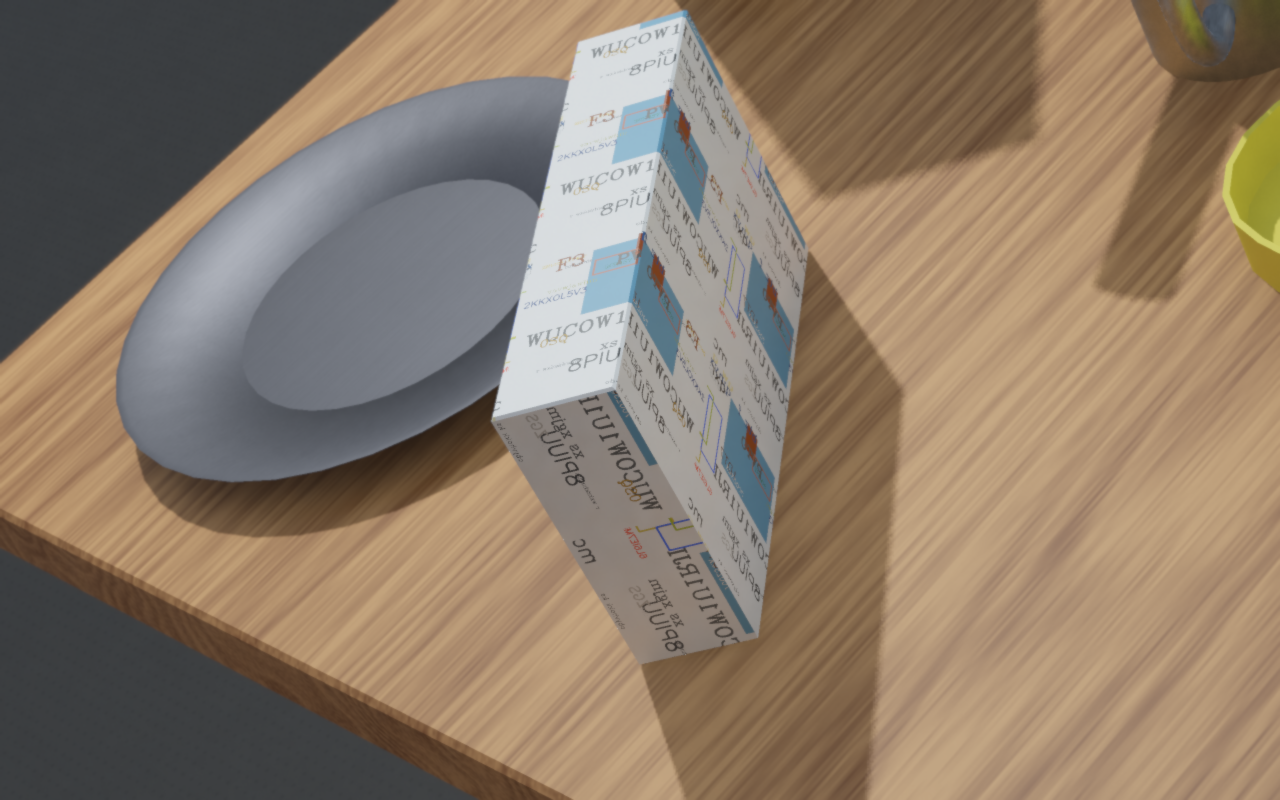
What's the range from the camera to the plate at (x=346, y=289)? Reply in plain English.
The plate at (x=346, y=289) has a depth from the camera of 113.1 cm.
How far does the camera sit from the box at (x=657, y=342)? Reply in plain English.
The box at (x=657, y=342) has a depth from the camera of 89.2 cm.
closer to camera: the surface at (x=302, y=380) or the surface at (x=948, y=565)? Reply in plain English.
Out of the surface at (x=302, y=380) and the surface at (x=948, y=565), closest to the camera is the surface at (x=948, y=565).
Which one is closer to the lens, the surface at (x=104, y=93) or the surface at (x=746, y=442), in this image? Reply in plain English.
Looking at the surface at (x=104, y=93) and the surface at (x=746, y=442), what sits nearer the lens is the surface at (x=746, y=442).
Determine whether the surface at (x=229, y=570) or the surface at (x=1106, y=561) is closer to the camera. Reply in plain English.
The surface at (x=229, y=570) and the surface at (x=1106, y=561) differ in depth, and the closer of them is the surface at (x=1106, y=561).
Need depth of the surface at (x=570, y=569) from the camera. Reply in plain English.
The surface at (x=570, y=569) sits 97.0 cm from the camera.
